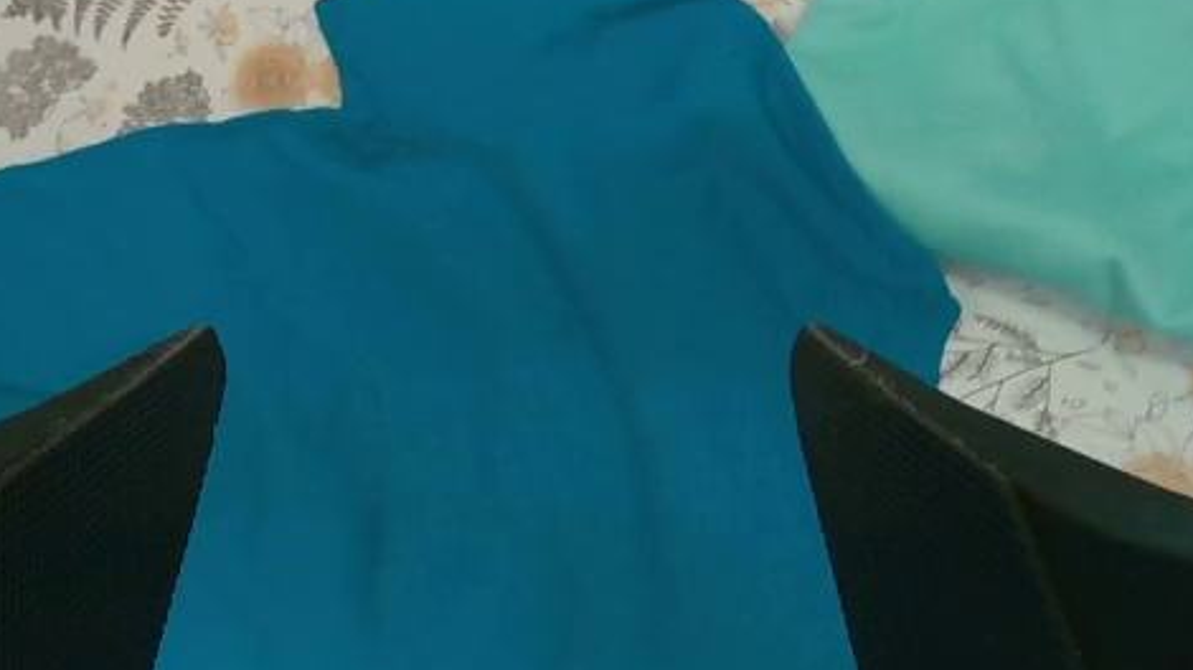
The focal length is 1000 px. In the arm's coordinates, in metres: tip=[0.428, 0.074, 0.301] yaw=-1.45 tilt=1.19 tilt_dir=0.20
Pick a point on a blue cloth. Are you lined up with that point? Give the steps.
Blue cloth: at (508, 564)
Going straight down, the gripper lands at: (645, 470)
Error right in the image ≈ -0.058 m
Error up in the image ≈ -0.037 m
Image right, in the arm's axes = (cos(yaw), sin(yaw)) = (cos(-1.45), sin(-1.45)) = (0.121, -0.993)
Image up, in the arm's axes = (-sin(yaw), cos(yaw)) = (0.993, 0.121)
Move = error right × image right + error up × image up = -0.058 × (0.121, -0.993) + (-0.037) × (0.993, 0.121) = (-0.044, 0.053) m
Target = tip + move = (0.428, 0.074) + (-0.044, 0.053) = (0.384, 0.127) m
Distance to move = √((-0.044)² + 0.053²) = 0.069 m
Lined up (within 0.02 m)? 0.069 ≥ 0.02, so no
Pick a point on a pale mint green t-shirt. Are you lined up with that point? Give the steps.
Pale mint green t-shirt: at (1057, 49)
Going straight down, the gripper lands at: (645, 470)
Error right in the image ≈ 0.172 m
Error up in the image ≈ 0.157 m
Image right, in the arm's axes = (cos(yaw), sin(yaw)) = (cos(-1.45), sin(-1.45)) = (0.121, -0.993)
Image up, in the arm's axes = (-sin(yaw), cos(yaw)) = (0.993, 0.121)
Move = error right × image right + error up × image up = 0.172 × (0.121, -0.993) + 0.157 × (0.993, 0.121) = (0.177, -0.152) m
Target = tip + move = (0.428, 0.074) + (0.177, -0.152) = (0.605, -0.078) m
Distance to move = √(0.177² + (-0.152)²) = 0.233 m
Lined up (within 0.02 m)? 0.233 ≥ 0.02, so no
